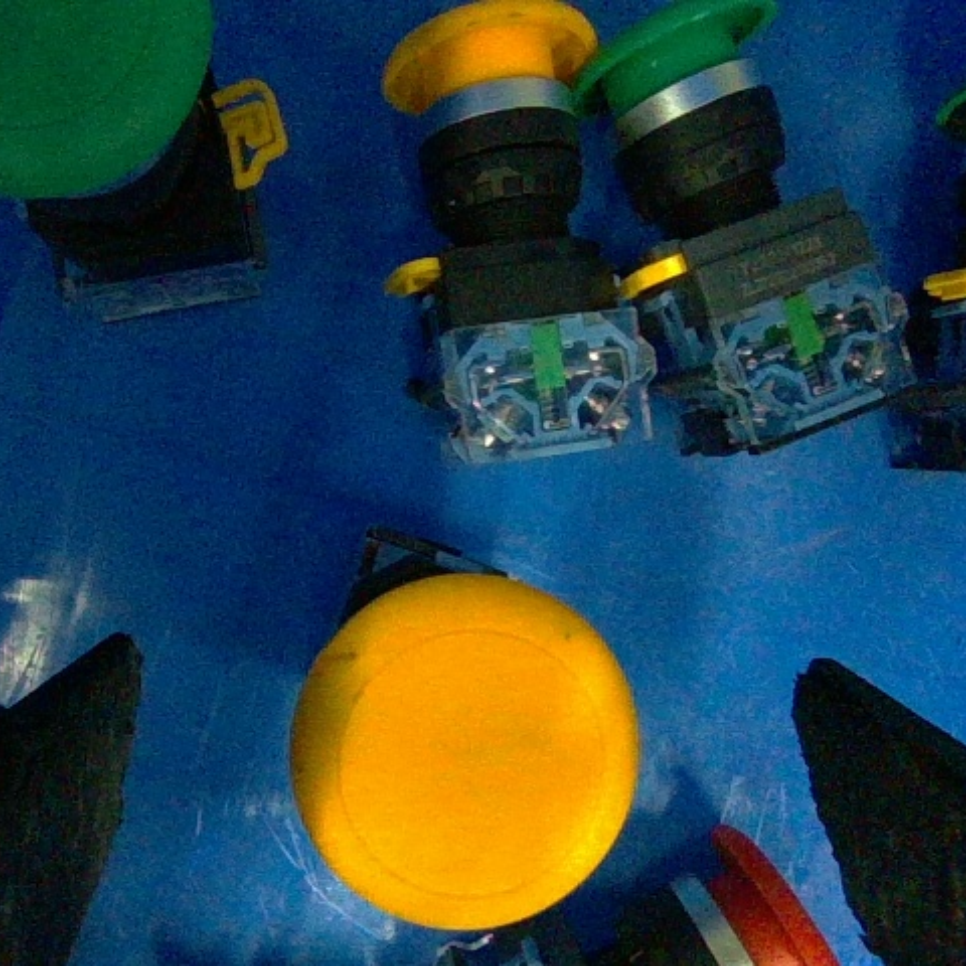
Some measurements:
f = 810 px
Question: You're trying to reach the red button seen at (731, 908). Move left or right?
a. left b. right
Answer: b. right

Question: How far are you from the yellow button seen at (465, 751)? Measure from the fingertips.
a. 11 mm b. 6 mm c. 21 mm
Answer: c. 21 mm

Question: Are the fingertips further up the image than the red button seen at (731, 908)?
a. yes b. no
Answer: a. yes

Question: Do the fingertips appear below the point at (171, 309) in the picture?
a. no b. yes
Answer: b. yes

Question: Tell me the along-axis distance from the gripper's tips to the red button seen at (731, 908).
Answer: 7 mm.

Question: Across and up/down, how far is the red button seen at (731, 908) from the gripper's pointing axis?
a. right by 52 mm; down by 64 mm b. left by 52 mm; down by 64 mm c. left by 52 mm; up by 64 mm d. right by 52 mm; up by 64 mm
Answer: a. right by 52 mm; down by 64 mm

